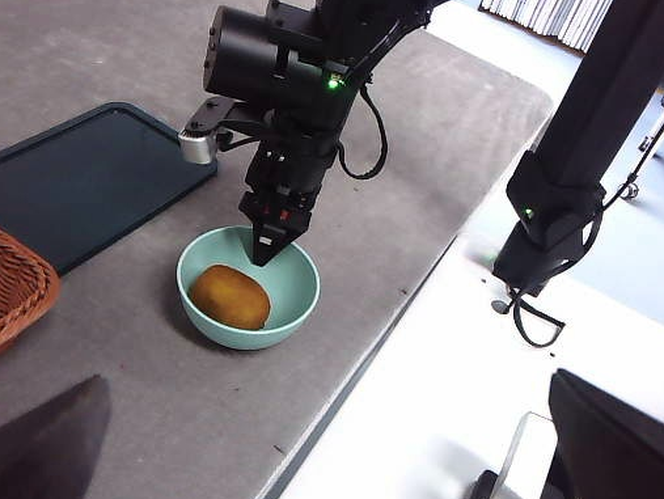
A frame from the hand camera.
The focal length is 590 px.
Is a dark tray visible? -> Yes.
Point to a desk. (Use 'can't see it' if it's out of view.) -> (60,34)
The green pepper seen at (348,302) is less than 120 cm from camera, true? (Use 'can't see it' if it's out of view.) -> can't see it
